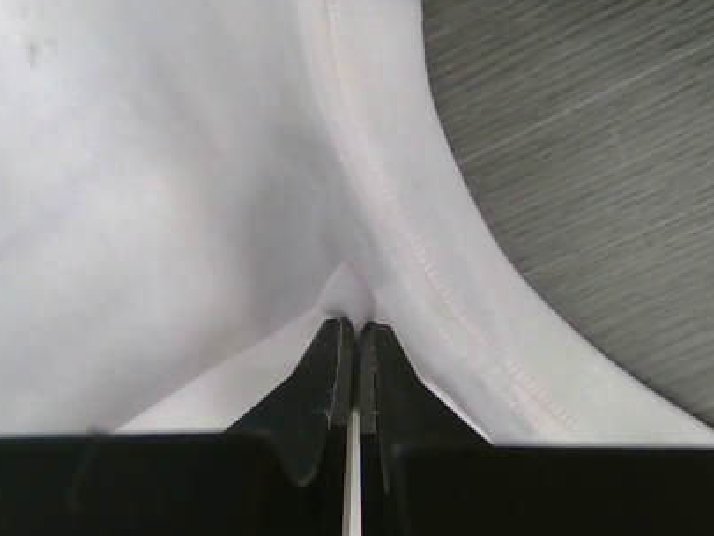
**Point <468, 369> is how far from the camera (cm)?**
18.7

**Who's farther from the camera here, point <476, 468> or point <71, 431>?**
point <71, 431>

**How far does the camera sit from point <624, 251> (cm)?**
18.1

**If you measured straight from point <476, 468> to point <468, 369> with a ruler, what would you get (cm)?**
15.6

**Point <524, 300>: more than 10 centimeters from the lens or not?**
yes

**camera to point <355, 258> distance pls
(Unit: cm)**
18.6

